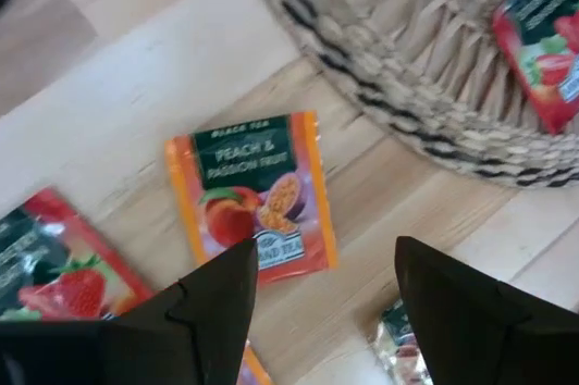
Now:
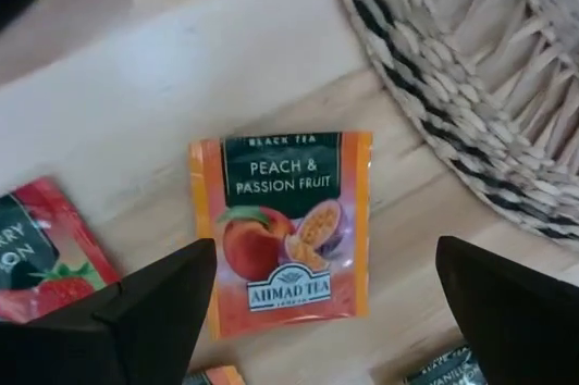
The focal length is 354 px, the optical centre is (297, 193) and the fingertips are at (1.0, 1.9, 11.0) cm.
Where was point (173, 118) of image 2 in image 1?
[147, 123]
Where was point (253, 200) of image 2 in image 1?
[225, 182]
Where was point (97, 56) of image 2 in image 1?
[79, 78]
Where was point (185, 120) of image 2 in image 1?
[157, 123]
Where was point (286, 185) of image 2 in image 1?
[250, 165]
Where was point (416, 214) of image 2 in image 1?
[366, 174]
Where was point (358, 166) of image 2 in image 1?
[308, 141]
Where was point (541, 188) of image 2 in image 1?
[469, 137]
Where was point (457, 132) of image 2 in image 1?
[388, 99]
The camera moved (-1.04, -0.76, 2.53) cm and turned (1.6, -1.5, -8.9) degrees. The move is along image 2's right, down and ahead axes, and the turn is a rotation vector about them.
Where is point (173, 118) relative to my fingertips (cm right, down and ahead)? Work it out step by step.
Match in image 1: (147, 123)
Lens distortion: small
Without the rotation = (147, 123) rotated by (-1.6, 1.5, 8.9) degrees = (170, 113)
Shift in y = 113 - 118 = -5 px, too small to triangulate
Depth by eye ≈ 11.9 cm
Right of the camera = (x - centre x) · depth / focal length = (173 - 297) · 11.9 / 354 = -4.2 cm
Down from the camera = (y - centre y) · depth / focal length = (118 - 193) · 11.9 / 354 = -2.5 cm
From the fingertips = (right, down, depth) - fingertips = (-4.2, -2.5, 11.9) - (1.0, 1.9, 11.0) = (-5.2, -4.4, 0.9) cm
Would closing now pinch that exact spot? no
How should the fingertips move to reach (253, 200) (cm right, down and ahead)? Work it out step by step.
Match in image 1: (225, 182)
Lens distortion: small
Without the rotation = (225, 182) rotated by (-1.6, 1.5, 8.9) degrees = (236, 182)
Shift in y = 182 - 200 = -18 px
Pixels from centre = 182 - 193 = -11 px
Depth = (focal length · move down - pixels from centre · move ahead) / shift = (354 · (-0.76) - (-11) · 2.53) / (-18) = (-269.04 - (-27.83)) / (-18) = -241.21 / (-18) = 13.4 cm
Right of the camera = (x - centre x) · depth / focal length = (253 - 297) · 13.4 / 354 = -1.7 cm
Down from the camera = (y - centre y) · depth / focal length = (200 - 193) · 13.4 / 354 = 0.3 cm
From the fingertips = (right, down, depth) - fingertips = (-1.7, 0.3, 13.4) - (1.0, 1.9, 11.0) = (-2.7, -1.6, 2.4) cm
Would closing now pinch that exact spot? no
